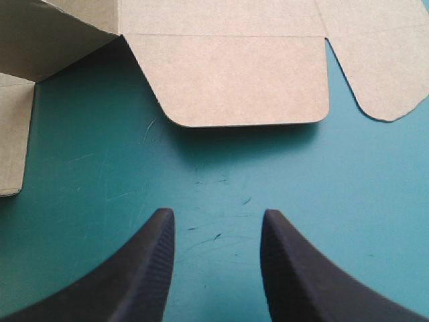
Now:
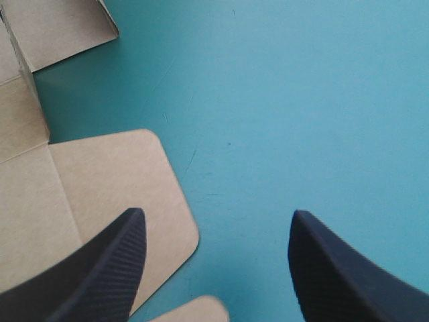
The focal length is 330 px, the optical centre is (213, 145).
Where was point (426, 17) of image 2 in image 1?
out of view
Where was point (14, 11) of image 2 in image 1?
out of view
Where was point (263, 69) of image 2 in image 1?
out of view
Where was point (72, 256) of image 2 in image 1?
on the gripper
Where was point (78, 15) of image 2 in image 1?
out of view
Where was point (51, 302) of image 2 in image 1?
on the gripper
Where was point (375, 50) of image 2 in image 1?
out of view
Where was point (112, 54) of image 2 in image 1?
out of view
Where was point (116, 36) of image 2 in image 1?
out of view
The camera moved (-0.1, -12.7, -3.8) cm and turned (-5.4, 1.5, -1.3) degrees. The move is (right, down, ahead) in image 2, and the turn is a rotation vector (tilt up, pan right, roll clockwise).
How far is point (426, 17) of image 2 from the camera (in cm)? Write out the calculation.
Match in image 1: out of view, so can't triangulate
Depth by eye: about 38.8 cm
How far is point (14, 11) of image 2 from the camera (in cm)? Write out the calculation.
Match in image 1: out of view, so can't triangulate
Depth by eye: about 40.1 cm
